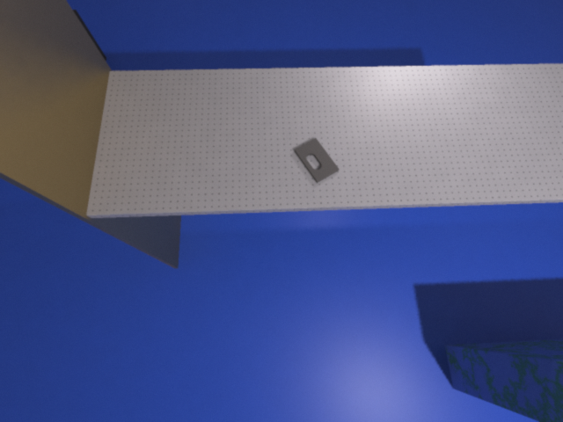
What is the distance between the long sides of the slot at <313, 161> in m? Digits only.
0.030
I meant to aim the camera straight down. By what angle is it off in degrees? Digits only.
19
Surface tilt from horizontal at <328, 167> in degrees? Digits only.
0
